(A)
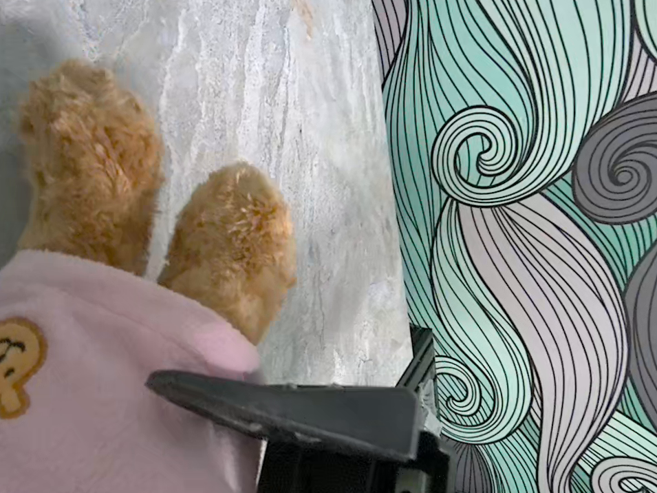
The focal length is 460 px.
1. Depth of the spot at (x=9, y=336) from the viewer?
I'd say 0.113 m.
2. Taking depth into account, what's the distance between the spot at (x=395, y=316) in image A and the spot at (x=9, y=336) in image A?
Straight line: 0.509 m.
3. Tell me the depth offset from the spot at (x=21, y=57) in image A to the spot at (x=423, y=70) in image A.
The spot at (x=423, y=70) in image A is farther by 0.413 m.
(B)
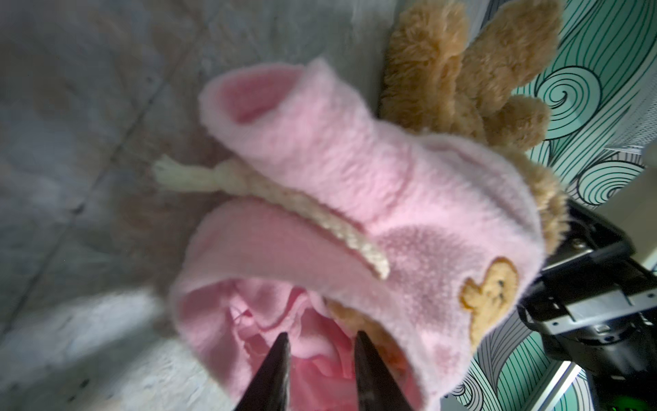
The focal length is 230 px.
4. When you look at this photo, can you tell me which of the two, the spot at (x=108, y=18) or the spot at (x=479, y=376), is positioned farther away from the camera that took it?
The spot at (x=479, y=376).
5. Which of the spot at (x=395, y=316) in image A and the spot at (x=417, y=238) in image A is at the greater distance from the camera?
The spot at (x=417, y=238) in image A is further away.
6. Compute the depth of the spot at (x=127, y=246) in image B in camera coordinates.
Somewhere near 0.061 m.
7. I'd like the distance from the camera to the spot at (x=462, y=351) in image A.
The camera is 0.710 m from the spot at (x=462, y=351) in image A.
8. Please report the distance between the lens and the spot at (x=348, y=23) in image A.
0.487 m or so.
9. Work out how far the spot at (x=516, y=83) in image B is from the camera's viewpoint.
It's 0.163 m away.
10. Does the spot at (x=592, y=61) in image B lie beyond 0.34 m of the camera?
Yes
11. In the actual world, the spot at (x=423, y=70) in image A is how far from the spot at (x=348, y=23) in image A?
It comes to 0.159 m.
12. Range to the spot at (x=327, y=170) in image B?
About 0.056 m from the camera.
